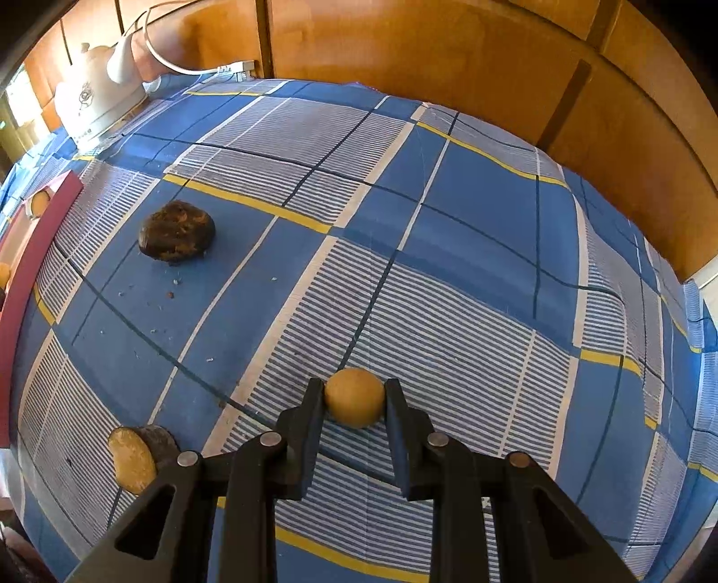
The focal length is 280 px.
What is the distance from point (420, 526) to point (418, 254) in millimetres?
146

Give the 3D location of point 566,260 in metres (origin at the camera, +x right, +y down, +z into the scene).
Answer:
(0.158, -0.039, 0.157)

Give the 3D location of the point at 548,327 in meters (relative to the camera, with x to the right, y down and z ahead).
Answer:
(0.122, 0.009, 0.141)

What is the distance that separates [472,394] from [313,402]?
8.1cm

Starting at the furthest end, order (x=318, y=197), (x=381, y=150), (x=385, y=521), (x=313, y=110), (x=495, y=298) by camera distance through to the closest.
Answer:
(x=313, y=110) → (x=381, y=150) → (x=318, y=197) → (x=495, y=298) → (x=385, y=521)

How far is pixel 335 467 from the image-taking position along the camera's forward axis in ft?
0.359

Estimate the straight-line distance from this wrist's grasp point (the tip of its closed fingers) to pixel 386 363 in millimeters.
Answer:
19

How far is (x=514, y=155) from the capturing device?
0.681 ft

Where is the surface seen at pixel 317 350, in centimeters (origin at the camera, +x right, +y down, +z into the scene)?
(-1.7, 1.8, 13.1)

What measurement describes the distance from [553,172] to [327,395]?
0.283 m

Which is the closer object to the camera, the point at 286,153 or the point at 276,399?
the point at 276,399

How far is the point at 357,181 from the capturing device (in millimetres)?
174

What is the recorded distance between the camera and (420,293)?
145 mm

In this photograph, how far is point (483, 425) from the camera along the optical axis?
0.120 meters

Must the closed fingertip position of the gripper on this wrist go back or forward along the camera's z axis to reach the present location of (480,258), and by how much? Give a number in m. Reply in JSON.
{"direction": "forward", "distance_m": 0.027}

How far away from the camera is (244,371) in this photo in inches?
4.88

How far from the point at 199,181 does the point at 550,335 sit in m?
0.271

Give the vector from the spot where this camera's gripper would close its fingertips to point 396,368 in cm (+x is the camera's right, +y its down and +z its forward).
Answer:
(1.9, -1.0, 0.0)

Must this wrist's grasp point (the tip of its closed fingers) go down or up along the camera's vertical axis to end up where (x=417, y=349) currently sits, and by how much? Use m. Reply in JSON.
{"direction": "up", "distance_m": 0.018}

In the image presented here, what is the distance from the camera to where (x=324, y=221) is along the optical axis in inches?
6.31

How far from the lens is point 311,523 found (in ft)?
0.318

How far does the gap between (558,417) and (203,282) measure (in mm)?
224

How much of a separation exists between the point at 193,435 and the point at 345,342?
91 millimetres

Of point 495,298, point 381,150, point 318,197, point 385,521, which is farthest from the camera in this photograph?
point 381,150

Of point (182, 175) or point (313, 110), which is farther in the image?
point (313, 110)

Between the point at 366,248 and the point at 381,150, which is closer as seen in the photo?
the point at 366,248

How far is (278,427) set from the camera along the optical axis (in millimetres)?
85
